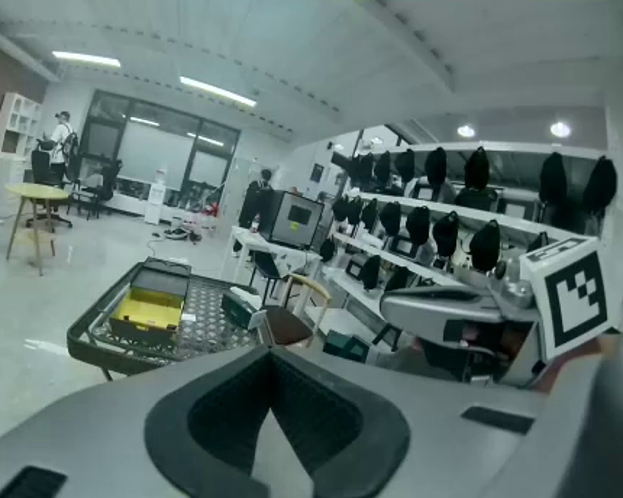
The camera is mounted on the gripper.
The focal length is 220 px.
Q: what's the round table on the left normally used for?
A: putting things on
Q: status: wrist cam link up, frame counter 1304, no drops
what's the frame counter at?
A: The frame counter is at 1304.
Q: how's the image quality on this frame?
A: It's a bit soft and washed out, with a greenish tint and wide-angle distortion.
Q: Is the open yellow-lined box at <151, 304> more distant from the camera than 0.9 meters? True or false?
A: False.
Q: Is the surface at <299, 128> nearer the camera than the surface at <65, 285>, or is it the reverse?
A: The surface at <65, 285>.
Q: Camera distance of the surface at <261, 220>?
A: 2.12 meters.
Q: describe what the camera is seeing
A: A wide-angle view past a gripper into a bright workshop or lab, with a dark table holding a yellow-lined box, shelves hung with black items on the right, and a couple of people in the background.
